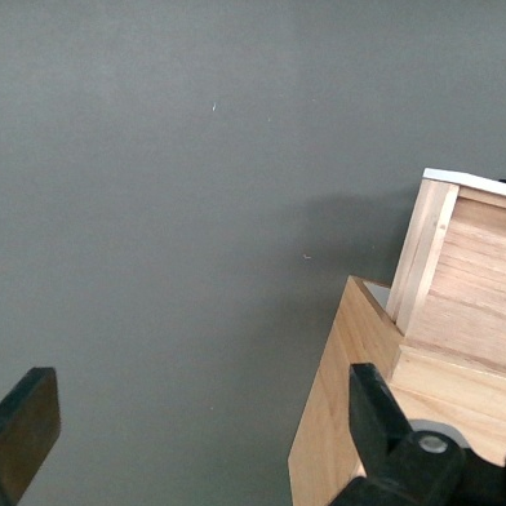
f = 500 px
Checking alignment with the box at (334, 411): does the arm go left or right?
right
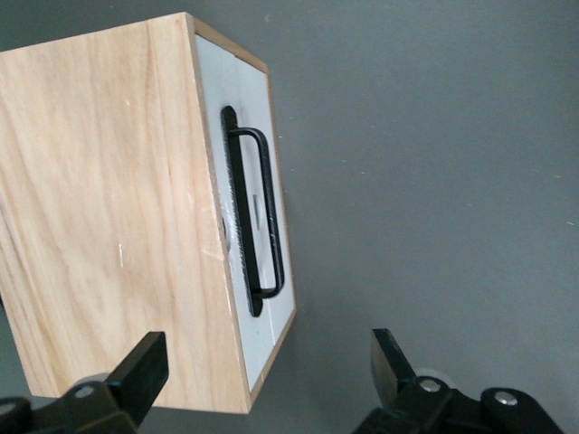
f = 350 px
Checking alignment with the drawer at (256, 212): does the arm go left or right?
left
